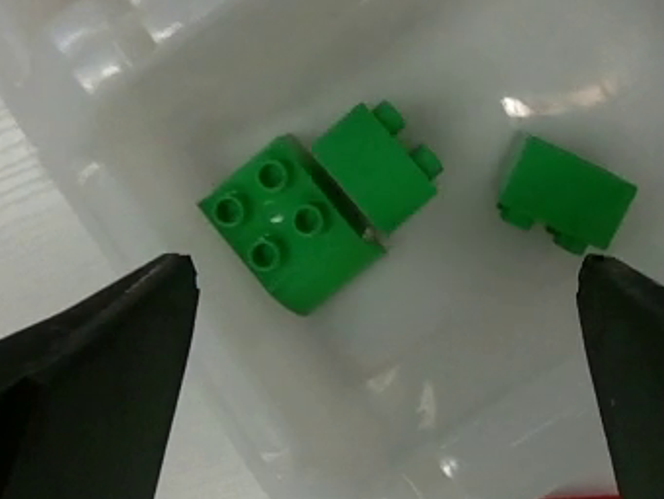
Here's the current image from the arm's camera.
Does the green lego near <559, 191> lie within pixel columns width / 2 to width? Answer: yes
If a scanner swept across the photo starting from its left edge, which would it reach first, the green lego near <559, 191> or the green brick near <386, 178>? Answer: the green brick
